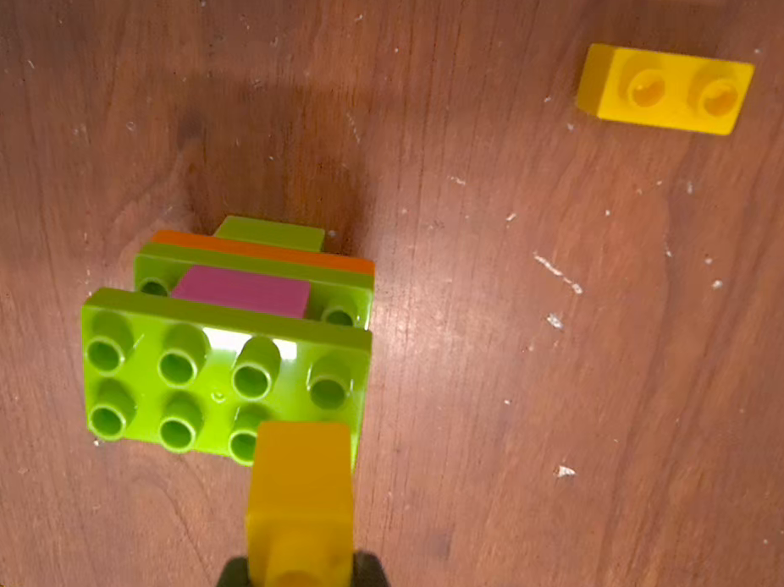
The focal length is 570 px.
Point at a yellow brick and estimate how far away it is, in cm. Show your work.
Location: (303, 498)
Endpoints: (247, 553), (353, 553)
Span in pixels = 353 - 247 = 106 px
Physical span ~ 1.6 cm
Distance = focal length * physical span / span in pixels = 570 * 1.6 / 106 = 8.6 cm
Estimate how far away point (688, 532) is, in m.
0.207
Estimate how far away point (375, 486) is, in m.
0.216
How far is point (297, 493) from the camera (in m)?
0.085
